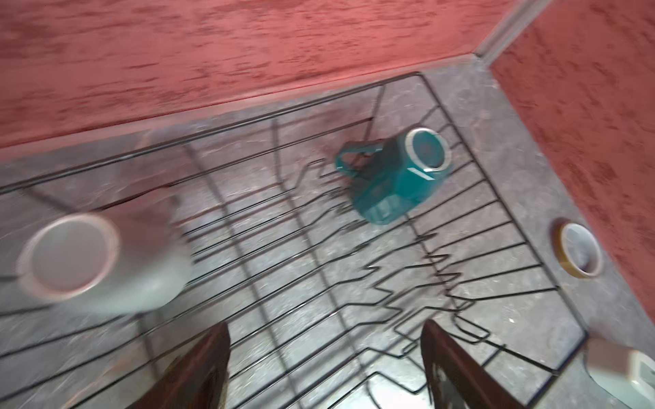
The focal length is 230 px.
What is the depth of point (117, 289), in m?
0.164
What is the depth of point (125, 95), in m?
0.293
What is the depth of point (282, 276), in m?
0.294
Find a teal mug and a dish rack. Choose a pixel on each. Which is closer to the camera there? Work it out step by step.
Teal mug: pixel (408, 168), depth ≈ 22.0 cm
Dish rack: pixel (324, 287), depth ≈ 30.1 cm
Depths: 22.0 < 30.1
Closer: teal mug
